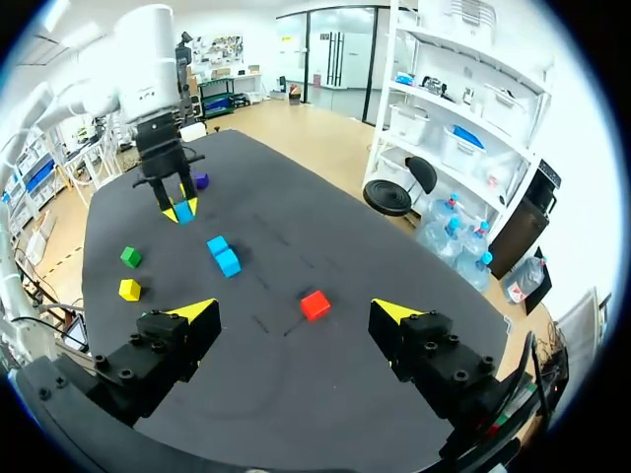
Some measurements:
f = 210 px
Operator: From the camera's view, the space between the yellow cube near column 130, row 288 and the blue cube near column 227, row 260 lies on which side of the blue cube near column 227, row 260, right or left? Format: JSON
Robot: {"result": "left"}
Operator: In the camera's image, would moving the blue cube near column 227, row 260 straight to the left head it toward the green cube near column 130, row 256? Format: JSON
Robot: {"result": "yes"}
Operator: If the arm carries something sideways from the red cube near column 314, row 305 to the green cube near column 130, row 256, which direction does it move across the picture, right or left? Format: JSON
Robot: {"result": "left"}
Operator: To shift a digital zoom from framing the yellow cube near column 130, row 288 to framing the red cube near column 314, row 305, which horizontal direction must the view pan in the image, right or left? Format: JSON
Robot: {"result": "right"}
